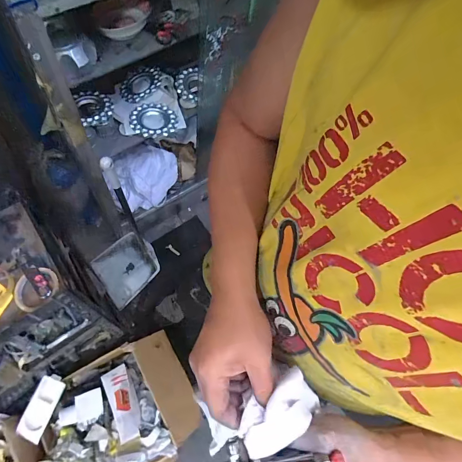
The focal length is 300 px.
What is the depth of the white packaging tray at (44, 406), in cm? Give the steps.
Opposite edges: (56, 376), (25, 439)
Real size ≈ 21.7 cm
Size in the image = √((56 - 25)² + (439 - 376)²) = 70 px
Distance from the camera = focal length × real size / size in the image = 300 × 21.7 / 70 = 93.0 cm
